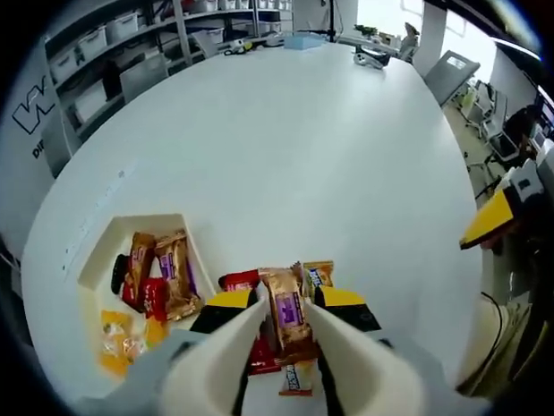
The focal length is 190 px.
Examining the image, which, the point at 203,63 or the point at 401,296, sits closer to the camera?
the point at 401,296

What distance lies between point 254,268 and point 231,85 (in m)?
0.484

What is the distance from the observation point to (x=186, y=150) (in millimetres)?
271

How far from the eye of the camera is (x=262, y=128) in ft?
0.940

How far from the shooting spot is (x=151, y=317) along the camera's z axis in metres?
0.122

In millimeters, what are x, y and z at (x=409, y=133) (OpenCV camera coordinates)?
(251, -141, 275)

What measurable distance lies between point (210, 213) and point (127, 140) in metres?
0.363

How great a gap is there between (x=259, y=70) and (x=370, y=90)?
1.175ft

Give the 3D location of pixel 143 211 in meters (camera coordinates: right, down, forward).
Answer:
(-0.181, 0.005, 0.210)

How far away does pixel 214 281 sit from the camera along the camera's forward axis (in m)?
0.160

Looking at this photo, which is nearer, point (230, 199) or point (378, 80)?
point (230, 199)

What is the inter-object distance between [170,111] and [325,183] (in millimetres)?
429

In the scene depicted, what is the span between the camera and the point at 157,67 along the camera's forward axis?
99.5 centimetres

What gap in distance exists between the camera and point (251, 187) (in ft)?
0.717

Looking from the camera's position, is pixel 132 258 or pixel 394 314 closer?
pixel 394 314

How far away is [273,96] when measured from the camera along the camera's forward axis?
1.183 feet

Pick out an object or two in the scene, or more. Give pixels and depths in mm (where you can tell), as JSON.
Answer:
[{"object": "big white table", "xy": [305, 143], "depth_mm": 258}, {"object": "white tray container", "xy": [107, 250]}, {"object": "brown snack packet", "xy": [287, 316], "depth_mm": 119}]

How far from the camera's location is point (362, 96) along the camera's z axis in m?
0.361
